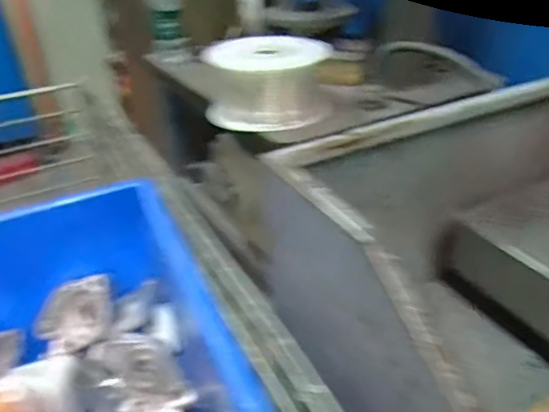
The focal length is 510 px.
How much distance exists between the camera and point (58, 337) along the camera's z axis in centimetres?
62.8

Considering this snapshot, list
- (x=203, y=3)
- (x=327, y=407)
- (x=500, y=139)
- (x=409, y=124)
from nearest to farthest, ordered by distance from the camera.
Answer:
(x=327, y=407) < (x=409, y=124) < (x=500, y=139) < (x=203, y=3)

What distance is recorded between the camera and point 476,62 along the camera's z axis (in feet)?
4.533

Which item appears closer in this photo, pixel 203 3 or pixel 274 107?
pixel 274 107

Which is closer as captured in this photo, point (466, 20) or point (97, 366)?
point (97, 366)

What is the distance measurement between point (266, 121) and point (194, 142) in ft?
2.884

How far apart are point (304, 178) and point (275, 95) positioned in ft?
3.019

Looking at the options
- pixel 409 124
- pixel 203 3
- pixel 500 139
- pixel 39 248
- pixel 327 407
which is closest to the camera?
pixel 327 407

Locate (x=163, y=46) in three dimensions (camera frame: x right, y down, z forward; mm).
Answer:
(-395, -564, 1805)

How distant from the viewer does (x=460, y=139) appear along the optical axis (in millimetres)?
578

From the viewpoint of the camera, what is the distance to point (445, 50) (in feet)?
4.618

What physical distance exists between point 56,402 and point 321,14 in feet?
4.877

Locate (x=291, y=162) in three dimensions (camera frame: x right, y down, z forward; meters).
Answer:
(0.015, -0.039, 0.460)

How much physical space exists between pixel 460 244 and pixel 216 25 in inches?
71.68

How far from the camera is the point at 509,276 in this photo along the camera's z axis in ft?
1.831

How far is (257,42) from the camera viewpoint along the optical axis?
1.457m

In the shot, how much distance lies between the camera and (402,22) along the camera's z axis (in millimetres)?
1421

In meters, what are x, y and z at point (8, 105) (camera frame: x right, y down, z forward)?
(-0.504, -0.191, 0.966)

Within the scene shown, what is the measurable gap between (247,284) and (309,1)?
139.5cm

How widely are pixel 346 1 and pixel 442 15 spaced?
37.5cm

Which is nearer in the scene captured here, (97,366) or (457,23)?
(97,366)

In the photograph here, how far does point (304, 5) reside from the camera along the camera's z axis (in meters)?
1.634

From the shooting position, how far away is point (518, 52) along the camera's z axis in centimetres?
132.6
